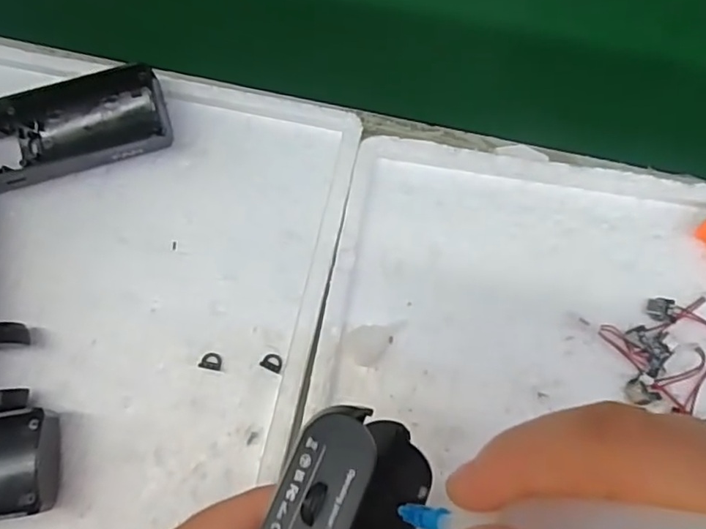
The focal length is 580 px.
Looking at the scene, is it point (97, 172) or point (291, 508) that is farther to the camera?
point (97, 172)

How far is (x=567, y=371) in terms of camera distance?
29.4cm

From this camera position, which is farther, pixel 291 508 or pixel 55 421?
pixel 55 421

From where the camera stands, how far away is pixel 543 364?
295 mm

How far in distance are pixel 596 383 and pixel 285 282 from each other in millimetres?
161

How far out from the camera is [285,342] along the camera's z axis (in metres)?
0.298

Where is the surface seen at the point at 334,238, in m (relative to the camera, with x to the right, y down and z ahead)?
(-0.010, -0.014, 0.308)

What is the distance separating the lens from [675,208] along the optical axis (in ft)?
1.021

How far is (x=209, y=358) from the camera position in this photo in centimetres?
29.5

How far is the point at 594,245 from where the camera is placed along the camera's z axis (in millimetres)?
308

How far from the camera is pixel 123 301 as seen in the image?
0.304m

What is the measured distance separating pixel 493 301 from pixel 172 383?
0.167 meters

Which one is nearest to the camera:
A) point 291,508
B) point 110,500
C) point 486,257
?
point 291,508

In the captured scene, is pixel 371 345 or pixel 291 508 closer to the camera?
pixel 291 508

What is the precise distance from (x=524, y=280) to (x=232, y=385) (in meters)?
0.157

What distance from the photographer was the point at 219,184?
0.324 metres

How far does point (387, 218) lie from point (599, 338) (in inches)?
4.79

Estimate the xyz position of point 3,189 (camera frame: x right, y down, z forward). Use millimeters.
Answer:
(-188, -41, 309)

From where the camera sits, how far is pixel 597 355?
294mm

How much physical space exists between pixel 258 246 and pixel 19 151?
146 millimetres

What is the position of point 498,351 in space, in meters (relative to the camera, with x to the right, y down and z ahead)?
(0.072, 0.043, 0.297)

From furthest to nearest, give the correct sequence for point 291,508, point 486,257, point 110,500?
1. point 486,257
2. point 110,500
3. point 291,508

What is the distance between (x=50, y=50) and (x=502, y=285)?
12.51 inches
